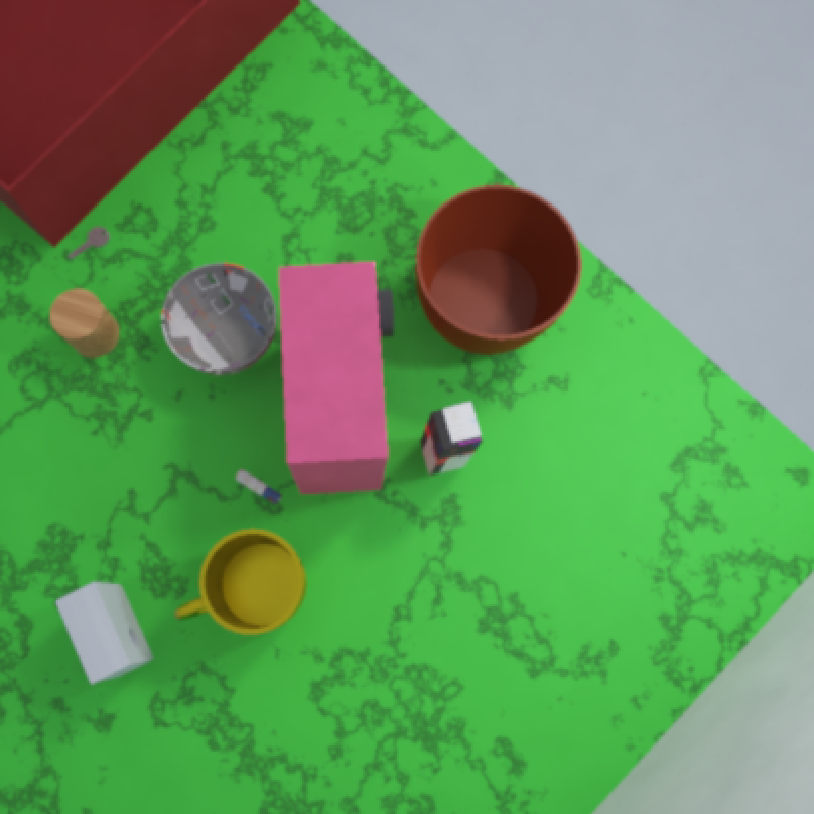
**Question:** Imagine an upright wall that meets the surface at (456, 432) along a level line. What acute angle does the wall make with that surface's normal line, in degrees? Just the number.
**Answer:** 0

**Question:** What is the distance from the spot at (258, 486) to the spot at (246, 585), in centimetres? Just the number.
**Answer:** 9

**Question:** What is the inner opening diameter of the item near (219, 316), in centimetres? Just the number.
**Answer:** 10

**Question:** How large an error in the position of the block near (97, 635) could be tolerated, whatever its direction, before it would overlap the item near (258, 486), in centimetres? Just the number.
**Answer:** 14

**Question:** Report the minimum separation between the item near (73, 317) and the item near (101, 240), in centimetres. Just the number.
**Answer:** 6

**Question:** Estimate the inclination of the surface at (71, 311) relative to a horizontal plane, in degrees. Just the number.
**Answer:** 0

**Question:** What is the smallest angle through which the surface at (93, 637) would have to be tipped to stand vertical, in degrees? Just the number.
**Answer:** 90

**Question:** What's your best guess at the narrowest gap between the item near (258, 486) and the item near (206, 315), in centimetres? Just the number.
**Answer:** 9

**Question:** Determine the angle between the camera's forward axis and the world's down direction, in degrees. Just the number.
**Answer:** 16

